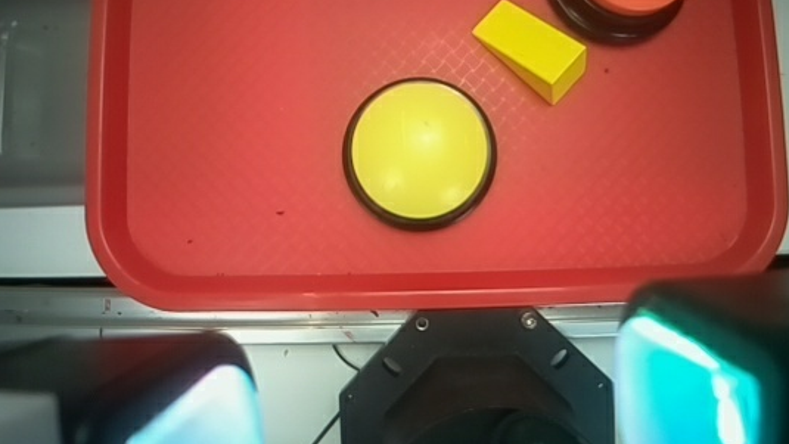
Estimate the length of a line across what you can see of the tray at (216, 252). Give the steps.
Physical size ≈ 43.6 cm
Opposite edges: (90, 67), (776, 67)
Apparent size = 776 - 90 = 686 px
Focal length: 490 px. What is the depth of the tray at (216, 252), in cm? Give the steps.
Distance = focal length × physical size / apparent size = 490 × 43.6 / 686 = 31.1 cm
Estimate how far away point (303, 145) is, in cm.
30.5
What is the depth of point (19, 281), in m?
0.316
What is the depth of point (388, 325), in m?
0.307
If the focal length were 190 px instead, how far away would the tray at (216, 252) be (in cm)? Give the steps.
Distance = focal length × physical size / apparent size = 190 × 43.6 / 686 = 12.1 cm
